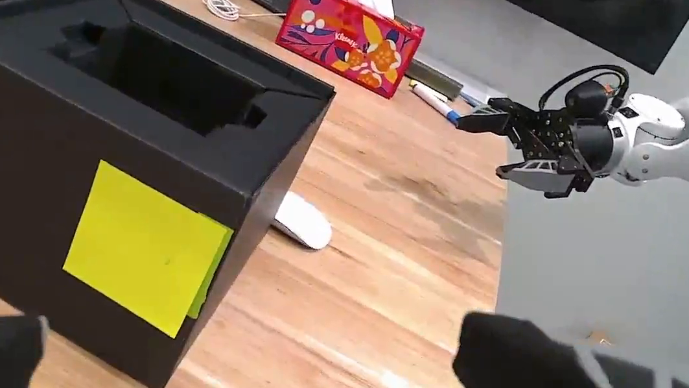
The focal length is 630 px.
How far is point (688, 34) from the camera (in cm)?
129.5
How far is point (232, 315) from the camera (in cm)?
46.6
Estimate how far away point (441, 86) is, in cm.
125.3
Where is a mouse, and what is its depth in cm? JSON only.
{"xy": [299, 221], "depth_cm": 59.1}
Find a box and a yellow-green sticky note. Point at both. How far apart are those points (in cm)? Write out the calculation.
Box: pixel (369, 47), depth ≈ 107.0 cm
Yellow-green sticky note: pixel (150, 252), depth ≈ 33.7 cm
Gap in the image plane ≈ 34.6 cm
Depth gap = 107.0 - 33.7 = 73.3 cm
Distance = √(gap in the image plane² + depth gap²) = √(34.6² + 73.3²) = 81.1 cm
